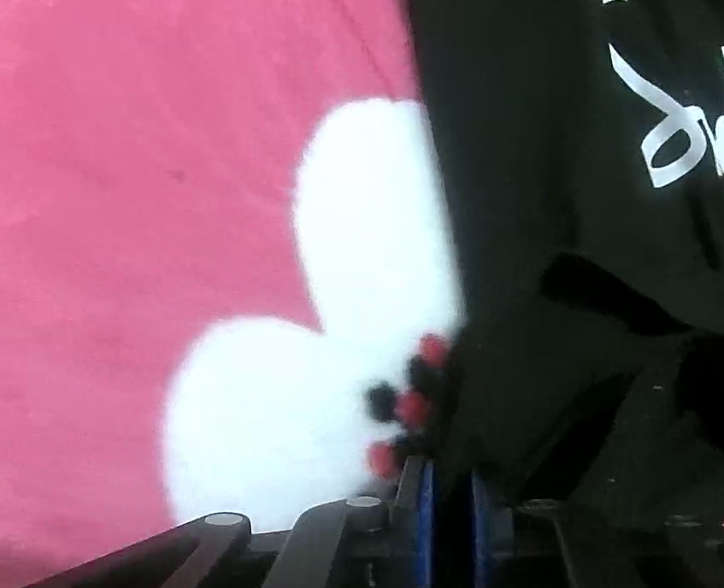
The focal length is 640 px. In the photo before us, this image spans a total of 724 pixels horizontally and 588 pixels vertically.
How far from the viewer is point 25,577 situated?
0.399 ft

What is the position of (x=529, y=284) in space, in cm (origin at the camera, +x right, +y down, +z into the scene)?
(4.9, -0.3, 18.3)

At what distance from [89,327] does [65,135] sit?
5.0 cm

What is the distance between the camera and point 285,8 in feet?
0.594

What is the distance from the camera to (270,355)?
0.156 m

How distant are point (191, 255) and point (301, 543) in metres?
0.087

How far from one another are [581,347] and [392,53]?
0.107 meters

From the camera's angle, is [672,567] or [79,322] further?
[79,322]

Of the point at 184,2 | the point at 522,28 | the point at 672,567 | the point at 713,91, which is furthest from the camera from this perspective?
the point at 713,91

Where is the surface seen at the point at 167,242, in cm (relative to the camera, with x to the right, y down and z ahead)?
(-4.8, -1.3, 15.3)

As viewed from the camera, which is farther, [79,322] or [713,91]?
[713,91]

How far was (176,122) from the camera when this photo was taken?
0.528ft

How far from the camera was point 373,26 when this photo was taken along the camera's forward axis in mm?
191

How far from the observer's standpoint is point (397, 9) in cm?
19.7

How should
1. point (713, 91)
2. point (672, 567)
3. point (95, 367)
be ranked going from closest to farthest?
point (672, 567) → point (95, 367) → point (713, 91)

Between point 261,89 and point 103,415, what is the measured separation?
0.096 metres

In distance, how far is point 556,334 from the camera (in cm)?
17.3

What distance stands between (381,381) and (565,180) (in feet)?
0.294

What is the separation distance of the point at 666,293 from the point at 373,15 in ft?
0.421

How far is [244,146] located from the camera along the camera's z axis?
166 mm

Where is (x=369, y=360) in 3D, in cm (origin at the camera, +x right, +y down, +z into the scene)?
(0.2, 1.7, 16.5)

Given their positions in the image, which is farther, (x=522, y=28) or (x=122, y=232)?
(x=522, y=28)

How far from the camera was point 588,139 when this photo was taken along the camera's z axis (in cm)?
20.2
